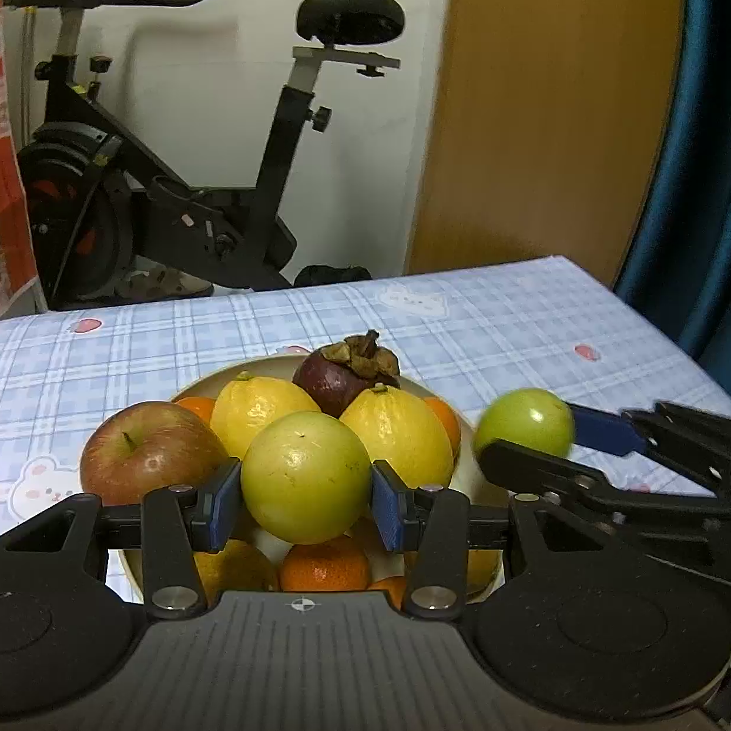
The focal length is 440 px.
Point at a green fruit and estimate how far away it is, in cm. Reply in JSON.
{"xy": [307, 466], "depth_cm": 12.8}
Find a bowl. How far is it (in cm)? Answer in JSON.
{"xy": [281, 366], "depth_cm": 26.9}
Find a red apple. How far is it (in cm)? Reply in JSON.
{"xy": [153, 445], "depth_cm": 15.5}
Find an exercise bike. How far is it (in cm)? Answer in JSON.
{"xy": [107, 204], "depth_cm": 90.8}
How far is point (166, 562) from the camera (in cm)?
6.9
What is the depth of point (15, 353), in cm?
30.0
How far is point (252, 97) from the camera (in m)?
0.976
